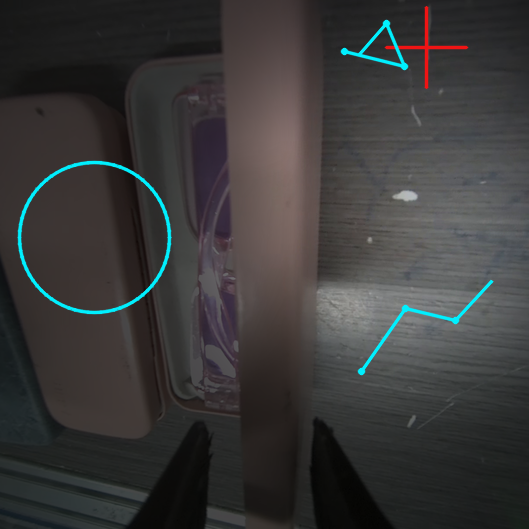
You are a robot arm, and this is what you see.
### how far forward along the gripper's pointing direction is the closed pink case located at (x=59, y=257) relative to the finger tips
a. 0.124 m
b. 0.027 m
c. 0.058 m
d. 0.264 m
c

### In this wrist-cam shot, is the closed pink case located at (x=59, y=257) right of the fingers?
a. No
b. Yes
a

